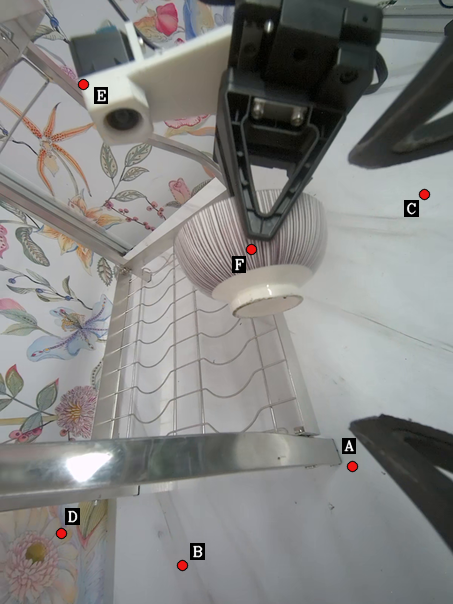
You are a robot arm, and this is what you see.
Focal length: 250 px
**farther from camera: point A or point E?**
Point A.

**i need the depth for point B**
283 millimeters.

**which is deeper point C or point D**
Point D.

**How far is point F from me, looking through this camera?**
152 millimeters.

